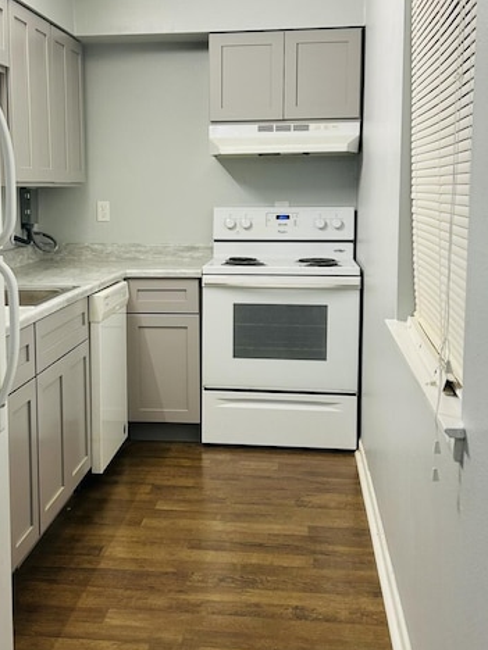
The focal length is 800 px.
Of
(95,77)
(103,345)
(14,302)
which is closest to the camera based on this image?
(14,302)

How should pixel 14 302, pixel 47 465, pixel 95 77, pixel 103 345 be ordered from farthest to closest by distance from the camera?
pixel 95 77, pixel 103 345, pixel 47 465, pixel 14 302

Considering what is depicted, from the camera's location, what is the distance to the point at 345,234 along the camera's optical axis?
4.44 m

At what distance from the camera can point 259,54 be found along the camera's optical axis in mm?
4098

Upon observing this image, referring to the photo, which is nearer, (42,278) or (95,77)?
(42,278)

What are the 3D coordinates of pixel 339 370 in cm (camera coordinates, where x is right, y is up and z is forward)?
(47, -22, 404)

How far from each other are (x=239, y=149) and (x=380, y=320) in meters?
1.48

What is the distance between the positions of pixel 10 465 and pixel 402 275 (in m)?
1.37

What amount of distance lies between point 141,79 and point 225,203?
87 centimetres

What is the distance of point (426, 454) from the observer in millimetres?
1870

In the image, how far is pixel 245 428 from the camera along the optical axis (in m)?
4.15

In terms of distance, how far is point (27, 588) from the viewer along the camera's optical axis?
8.73 feet

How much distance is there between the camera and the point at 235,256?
448cm

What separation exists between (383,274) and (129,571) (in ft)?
4.58

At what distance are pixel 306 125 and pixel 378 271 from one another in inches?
50.5

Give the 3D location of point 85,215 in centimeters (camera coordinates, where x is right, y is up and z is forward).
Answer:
(-94, 64, 461)

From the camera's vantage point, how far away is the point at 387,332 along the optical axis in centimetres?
277

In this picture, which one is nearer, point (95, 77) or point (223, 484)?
point (223, 484)

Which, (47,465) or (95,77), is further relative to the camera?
(95,77)

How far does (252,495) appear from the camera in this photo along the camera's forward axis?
3535 millimetres

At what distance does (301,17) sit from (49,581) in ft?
9.79

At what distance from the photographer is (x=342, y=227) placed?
443 centimetres

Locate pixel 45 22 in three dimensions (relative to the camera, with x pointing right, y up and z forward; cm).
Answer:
(-96, 146, 373)
